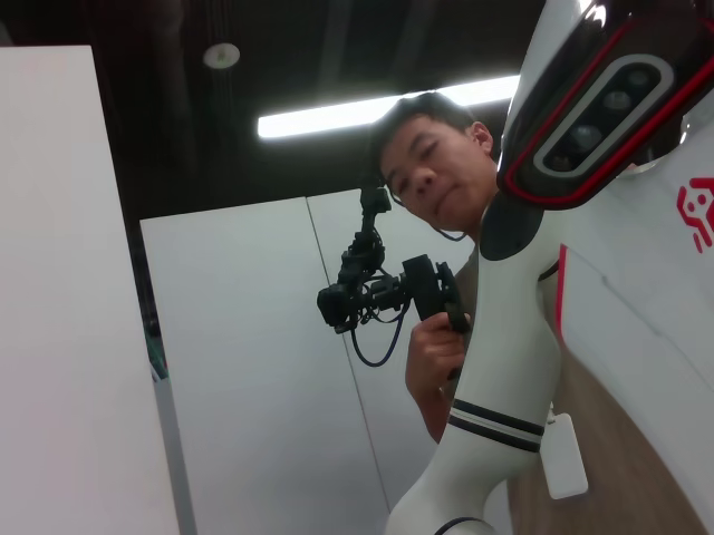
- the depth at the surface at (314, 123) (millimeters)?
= 3958
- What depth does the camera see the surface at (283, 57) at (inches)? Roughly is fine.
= 156
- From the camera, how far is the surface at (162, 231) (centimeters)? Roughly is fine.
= 149
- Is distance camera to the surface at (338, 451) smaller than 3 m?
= Yes.
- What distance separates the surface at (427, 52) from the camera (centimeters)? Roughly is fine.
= 417
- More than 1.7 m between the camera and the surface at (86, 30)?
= Yes.
